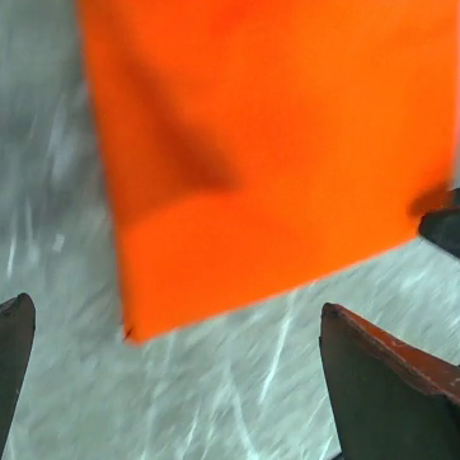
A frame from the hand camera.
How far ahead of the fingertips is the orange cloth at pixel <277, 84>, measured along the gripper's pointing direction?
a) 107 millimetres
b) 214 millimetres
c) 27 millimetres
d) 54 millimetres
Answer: a) 107 millimetres
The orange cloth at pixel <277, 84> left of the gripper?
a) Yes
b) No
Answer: b) No
